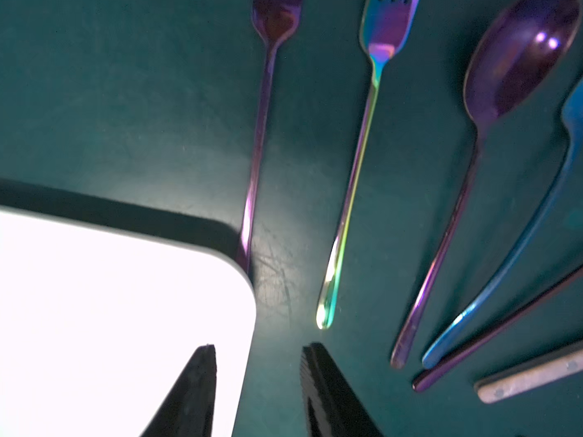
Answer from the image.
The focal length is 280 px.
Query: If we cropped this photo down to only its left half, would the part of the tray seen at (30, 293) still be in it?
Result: Yes.
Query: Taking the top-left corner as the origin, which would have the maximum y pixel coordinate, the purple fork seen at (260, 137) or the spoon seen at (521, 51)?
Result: The purple fork.
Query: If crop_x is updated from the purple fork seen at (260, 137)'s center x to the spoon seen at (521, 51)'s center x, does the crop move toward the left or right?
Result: Right.
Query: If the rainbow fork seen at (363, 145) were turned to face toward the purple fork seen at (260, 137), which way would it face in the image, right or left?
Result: Left.
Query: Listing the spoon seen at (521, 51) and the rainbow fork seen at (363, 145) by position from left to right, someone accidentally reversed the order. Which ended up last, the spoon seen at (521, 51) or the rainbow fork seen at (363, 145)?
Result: The rainbow fork.
